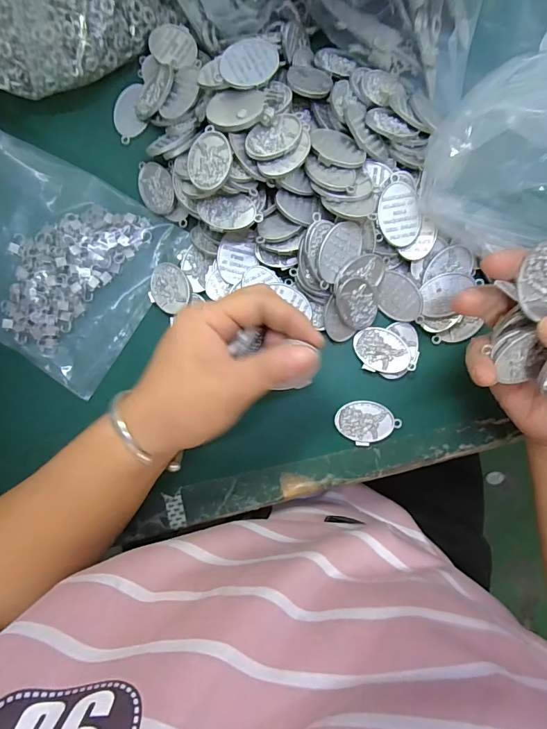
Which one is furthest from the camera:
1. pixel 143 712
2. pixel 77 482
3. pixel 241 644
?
pixel 77 482

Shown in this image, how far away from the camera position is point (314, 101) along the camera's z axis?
28.2 cm

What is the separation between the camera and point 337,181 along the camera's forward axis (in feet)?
0.873

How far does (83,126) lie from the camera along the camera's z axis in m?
0.323

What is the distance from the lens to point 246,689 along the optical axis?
6.53 inches

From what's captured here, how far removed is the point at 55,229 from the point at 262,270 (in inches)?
6.53

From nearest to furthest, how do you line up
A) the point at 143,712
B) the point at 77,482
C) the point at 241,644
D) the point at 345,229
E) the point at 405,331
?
1. the point at 143,712
2. the point at 241,644
3. the point at 77,482
4. the point at 345,229
5. the point at 405,331

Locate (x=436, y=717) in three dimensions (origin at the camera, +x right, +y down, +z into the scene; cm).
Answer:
(6.1, 13.1, 14.9)

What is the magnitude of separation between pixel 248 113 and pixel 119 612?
0.959ft

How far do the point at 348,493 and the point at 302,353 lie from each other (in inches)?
8.02

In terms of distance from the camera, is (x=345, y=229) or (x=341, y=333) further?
(x=341, y=333)

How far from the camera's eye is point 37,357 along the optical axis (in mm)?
305

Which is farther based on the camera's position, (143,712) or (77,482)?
(77,482)

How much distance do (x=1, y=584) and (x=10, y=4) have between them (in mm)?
364

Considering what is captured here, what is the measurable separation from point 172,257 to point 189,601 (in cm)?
23.4

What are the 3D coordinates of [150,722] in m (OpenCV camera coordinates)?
(-0.043, 0.126, 0.141)

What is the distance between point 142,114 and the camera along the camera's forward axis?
0.307 meters

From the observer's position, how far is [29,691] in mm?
151

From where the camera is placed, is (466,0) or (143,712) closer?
(143,712)

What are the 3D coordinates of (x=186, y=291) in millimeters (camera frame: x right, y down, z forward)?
(-66, -55, 302)

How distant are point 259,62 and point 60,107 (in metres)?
0.171

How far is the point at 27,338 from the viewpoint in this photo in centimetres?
31.0

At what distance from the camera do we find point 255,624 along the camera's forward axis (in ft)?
0.615
